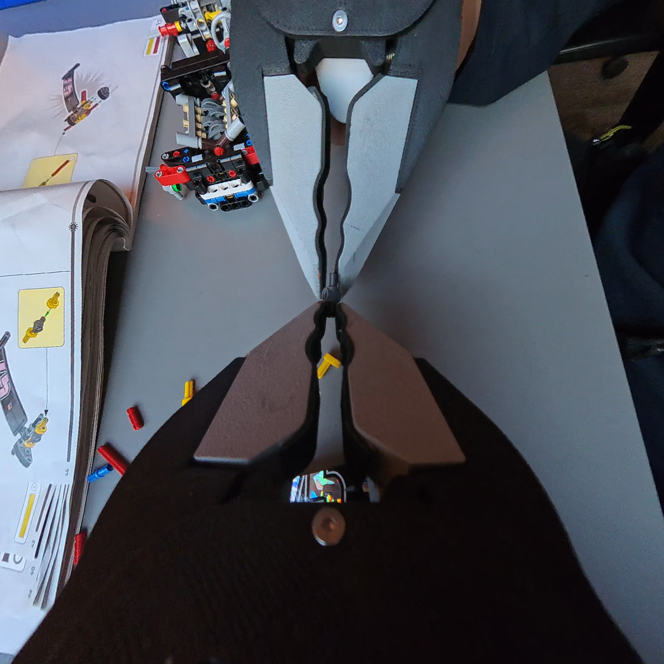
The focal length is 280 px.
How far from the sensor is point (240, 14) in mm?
108

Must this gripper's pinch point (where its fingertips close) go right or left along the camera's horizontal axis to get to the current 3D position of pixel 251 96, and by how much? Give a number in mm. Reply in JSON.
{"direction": "left", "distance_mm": 34}

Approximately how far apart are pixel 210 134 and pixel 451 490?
0.25m

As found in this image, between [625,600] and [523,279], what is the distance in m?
0.16

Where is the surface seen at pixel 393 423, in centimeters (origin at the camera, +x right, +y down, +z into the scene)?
(1.6, 2.4, 7.3)

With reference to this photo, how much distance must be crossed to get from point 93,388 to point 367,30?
0.796 ft

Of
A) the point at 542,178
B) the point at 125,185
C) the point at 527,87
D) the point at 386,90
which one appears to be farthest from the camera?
the point at 125,185

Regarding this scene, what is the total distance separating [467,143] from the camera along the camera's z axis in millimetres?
204

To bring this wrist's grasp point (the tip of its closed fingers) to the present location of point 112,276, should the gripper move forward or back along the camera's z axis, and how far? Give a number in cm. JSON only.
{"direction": "forward", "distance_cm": 6.5}

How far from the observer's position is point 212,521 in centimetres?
5.0

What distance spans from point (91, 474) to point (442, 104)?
0.27 m

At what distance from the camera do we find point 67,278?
180 millimetres

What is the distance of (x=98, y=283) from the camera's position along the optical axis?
19.3cm

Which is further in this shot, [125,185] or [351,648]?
[125,185]

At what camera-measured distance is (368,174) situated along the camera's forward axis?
12.6 centimetres

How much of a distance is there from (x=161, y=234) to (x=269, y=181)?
0.14 meters

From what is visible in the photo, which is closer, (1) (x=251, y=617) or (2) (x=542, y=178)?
(1) (x=251, y=617)

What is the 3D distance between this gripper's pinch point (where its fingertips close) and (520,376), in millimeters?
116

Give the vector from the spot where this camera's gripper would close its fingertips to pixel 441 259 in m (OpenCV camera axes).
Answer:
(0.072, -0.033, 0.032)

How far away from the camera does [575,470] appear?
0.14 meters

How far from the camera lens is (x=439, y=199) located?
196 mm

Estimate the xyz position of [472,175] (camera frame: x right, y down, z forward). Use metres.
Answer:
(0.099, -0.110, 0.197)

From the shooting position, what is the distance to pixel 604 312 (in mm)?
162

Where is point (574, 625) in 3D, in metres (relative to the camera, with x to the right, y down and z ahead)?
(0.034, 0.042, 0.040)

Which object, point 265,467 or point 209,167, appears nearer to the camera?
point 265,467

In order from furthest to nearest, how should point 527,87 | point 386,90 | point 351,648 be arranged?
point 527,87 > point 386,90 > point 351,648

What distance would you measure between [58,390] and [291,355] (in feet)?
0.59
